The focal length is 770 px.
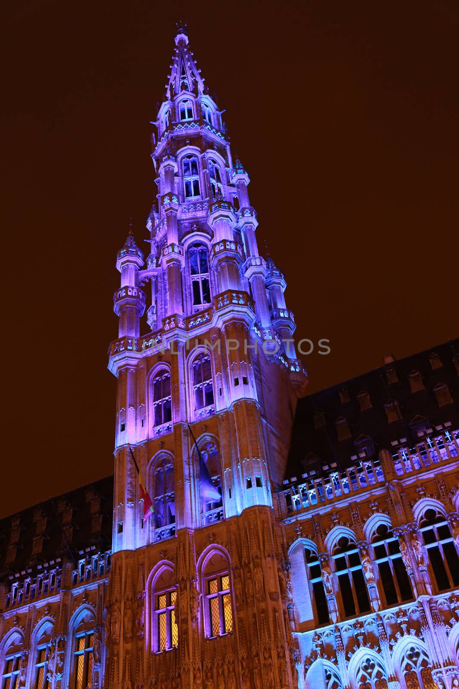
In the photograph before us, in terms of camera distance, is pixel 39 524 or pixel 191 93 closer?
pixel 39 524

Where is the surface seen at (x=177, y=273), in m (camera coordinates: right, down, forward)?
(-3.30, -4.49, 48.62)

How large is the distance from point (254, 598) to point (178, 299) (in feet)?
65.6

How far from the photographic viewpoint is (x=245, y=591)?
34000 mm

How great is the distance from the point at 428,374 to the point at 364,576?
14.4m

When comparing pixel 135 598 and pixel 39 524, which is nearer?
pixel 135 598

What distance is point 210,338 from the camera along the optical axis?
44219mm

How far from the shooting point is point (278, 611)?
33.0 meters

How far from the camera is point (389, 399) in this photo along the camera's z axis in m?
43.3

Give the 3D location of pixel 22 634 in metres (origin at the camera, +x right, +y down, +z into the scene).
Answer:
(-11.55, 16.17, 42.69)

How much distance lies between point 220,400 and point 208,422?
1.32 m

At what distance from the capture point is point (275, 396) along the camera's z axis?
44969 mm

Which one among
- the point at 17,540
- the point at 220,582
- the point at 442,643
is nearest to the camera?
the point at 442,643

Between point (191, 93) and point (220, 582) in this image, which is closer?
point (220, 582)

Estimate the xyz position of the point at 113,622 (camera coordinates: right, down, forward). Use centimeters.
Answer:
(-545, 1300, 3594)

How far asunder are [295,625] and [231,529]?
17.0 feet

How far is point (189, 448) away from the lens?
1593 inches

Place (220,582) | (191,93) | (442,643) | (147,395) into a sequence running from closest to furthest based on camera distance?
(442,643), (220,582), (147,395), (191,93)

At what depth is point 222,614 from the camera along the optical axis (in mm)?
34969

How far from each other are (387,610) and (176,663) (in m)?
9.66

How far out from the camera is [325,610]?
34781 millimetres

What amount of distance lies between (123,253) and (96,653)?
85.0 ft

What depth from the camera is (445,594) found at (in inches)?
1248
